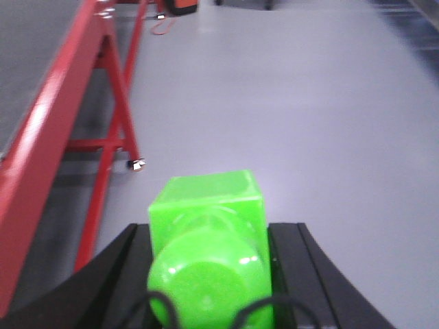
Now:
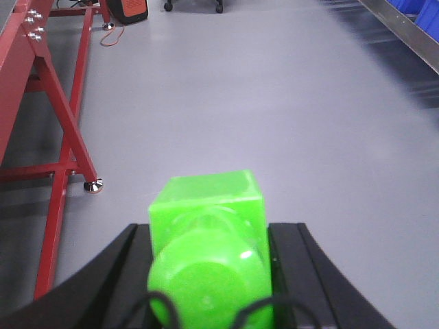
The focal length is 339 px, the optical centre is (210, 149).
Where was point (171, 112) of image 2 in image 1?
[213, 102]
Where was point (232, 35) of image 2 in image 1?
[279, 33]
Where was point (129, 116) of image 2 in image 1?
[173, 103]
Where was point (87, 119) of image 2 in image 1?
[134, 102]
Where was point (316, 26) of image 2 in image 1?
[366, 29]
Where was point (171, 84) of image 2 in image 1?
[214, 76]
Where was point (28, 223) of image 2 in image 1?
[75, 192]
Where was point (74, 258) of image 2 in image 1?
[114, 228]
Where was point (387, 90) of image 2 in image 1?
[435, 98]
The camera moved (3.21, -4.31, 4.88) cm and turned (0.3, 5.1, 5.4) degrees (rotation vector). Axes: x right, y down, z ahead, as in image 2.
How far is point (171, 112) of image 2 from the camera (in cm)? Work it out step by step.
In image 1: (213, 102)
Lens distortion: small
With the camera's turn undone = (213, 102) rotated by (-0.3, -5.1, -5.4) degrees = (178, 105)
Disparity in x = 178 - 171 = 7 px, too small to triangulate
Depth ≈ 178.2 cm
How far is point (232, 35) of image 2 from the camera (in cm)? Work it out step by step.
In image 1: (279, 33)
Lens distortion: small
With the camera's turn undone = (279, 33) rotated by (-0.3, -5.1, -5.4) degrees = (237, 32)
Disparity in x = 237 - 232 = 5 px, too small to triangulate
Depth ≈ 231.8 cm
